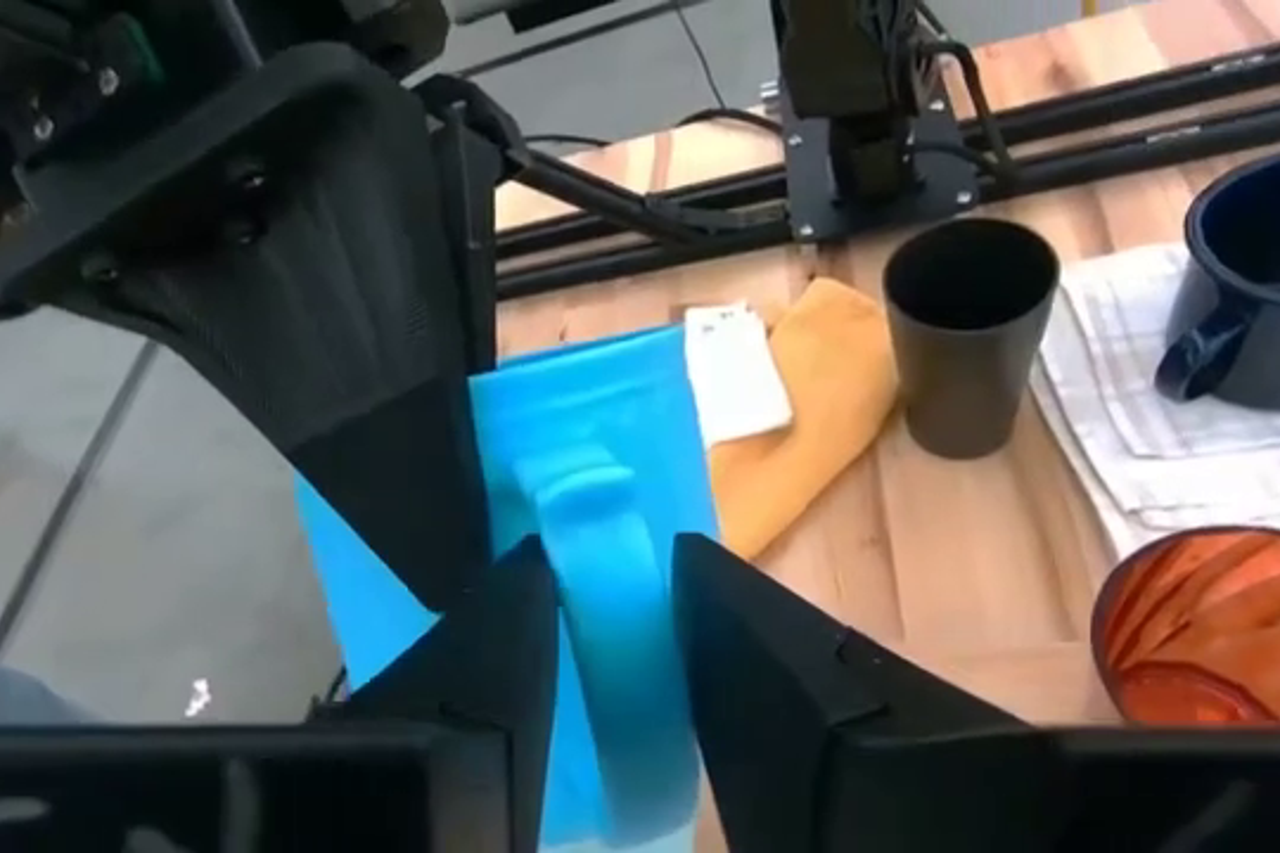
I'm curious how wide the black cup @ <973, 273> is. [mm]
Roughly 73mm.

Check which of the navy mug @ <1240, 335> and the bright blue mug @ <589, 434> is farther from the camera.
I think the navy mug.

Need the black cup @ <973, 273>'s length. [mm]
I'd say 135mm.

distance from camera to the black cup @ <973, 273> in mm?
Looks like 400mm.

